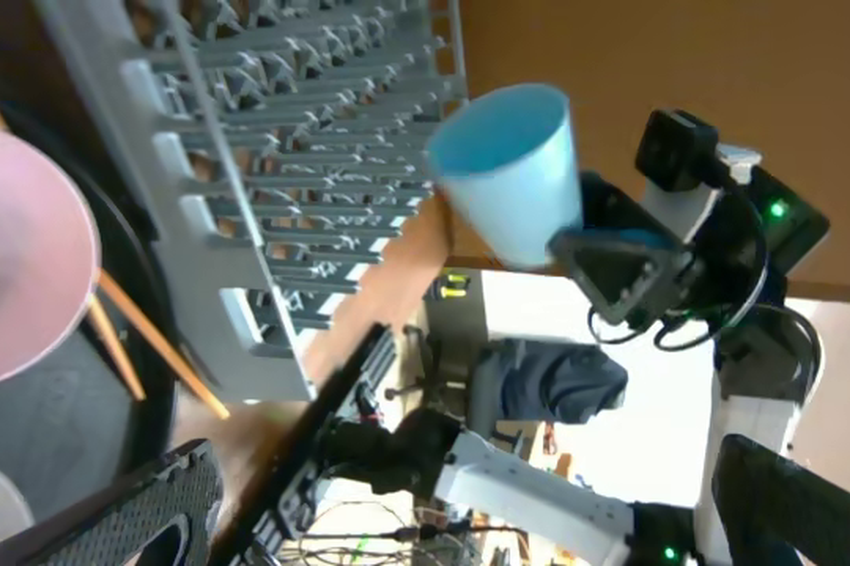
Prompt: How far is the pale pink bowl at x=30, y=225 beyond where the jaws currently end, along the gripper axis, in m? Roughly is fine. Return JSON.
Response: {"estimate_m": 0.18}

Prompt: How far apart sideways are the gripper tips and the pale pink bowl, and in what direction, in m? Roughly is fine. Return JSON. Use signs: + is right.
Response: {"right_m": -0.23}

